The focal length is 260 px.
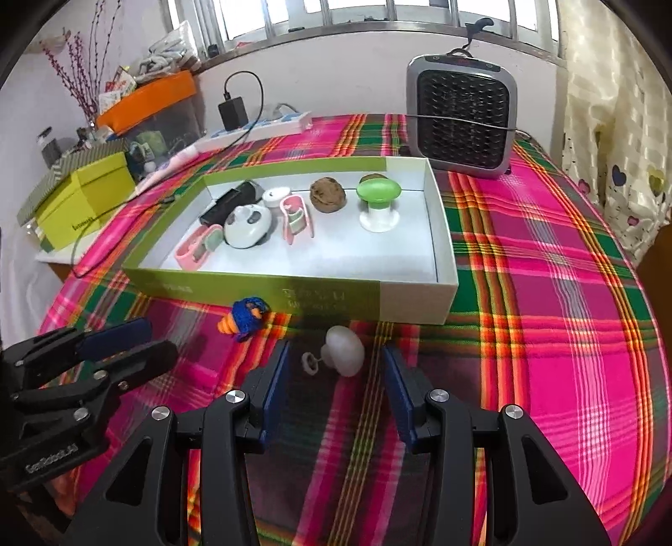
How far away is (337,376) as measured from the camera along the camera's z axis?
127 millimetres

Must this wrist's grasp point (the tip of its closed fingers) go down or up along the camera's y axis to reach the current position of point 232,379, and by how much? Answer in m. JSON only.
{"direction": "down", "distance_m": 0.019}

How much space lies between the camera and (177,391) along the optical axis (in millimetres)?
129

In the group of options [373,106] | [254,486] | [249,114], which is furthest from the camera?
[249,114]

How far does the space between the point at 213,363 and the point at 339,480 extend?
0.098 meters

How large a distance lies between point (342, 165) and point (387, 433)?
8.40 inches

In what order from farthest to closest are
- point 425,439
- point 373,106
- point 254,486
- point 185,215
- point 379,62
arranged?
point 373,106
point 379,62
point 185,215
point 254,486
point 425,439

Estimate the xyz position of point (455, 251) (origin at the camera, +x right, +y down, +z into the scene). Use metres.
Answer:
(0.088, -0.022, 0.172)

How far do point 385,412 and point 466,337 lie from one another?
0.202 feet

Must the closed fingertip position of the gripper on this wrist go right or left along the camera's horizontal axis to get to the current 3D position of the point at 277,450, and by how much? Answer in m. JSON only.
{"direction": "left", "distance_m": 0.029}

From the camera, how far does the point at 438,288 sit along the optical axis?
11.5 cm

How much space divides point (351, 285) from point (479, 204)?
0.545 feet

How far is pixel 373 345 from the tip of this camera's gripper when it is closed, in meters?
0.021

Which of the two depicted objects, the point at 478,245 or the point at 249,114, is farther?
the point at 249,114

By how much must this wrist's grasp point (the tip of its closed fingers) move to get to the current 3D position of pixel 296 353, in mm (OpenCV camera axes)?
(-22, 3, 10)

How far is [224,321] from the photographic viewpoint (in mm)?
138

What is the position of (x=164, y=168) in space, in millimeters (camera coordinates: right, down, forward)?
(-325, -217, 382)

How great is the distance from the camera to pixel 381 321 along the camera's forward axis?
0.143 m

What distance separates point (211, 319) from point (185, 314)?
0.027 metres

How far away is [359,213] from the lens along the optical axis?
0.212 metres

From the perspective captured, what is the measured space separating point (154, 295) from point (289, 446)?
16.7 cm

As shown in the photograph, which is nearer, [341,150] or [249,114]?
[341,150]

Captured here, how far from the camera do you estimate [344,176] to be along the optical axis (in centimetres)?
22.9

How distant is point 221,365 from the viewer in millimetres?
139

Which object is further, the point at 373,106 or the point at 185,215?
the point at 373,106

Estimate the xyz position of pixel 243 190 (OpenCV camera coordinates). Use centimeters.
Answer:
(-8.8, -8.8, 22.9)

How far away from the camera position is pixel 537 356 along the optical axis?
11.1cm
